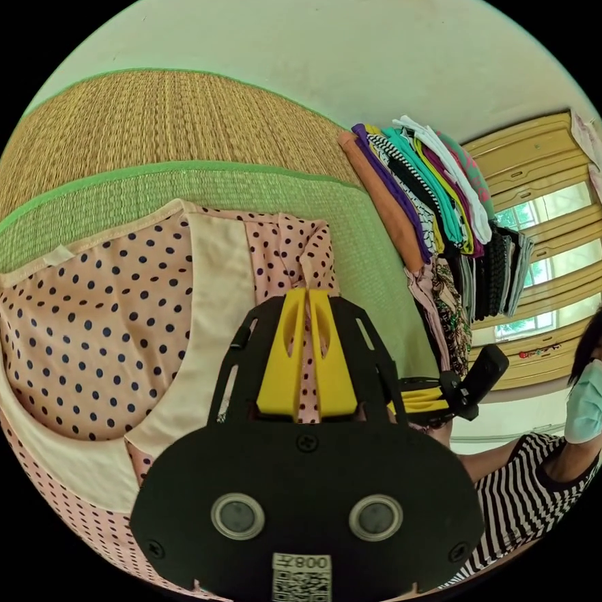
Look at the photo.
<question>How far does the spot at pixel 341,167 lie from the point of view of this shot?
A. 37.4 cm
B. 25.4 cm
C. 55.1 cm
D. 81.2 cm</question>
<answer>C. 55.1 cm</answer>
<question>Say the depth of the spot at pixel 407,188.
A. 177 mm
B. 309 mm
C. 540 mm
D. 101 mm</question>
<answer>C. 540 mm</answer>
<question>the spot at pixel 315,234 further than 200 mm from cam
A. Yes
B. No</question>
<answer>A. Yes</answer>
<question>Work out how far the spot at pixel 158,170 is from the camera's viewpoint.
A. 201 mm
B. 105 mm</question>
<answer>A. 201 mm</answer>
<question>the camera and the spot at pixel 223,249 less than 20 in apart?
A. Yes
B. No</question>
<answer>A. Yes</answer>
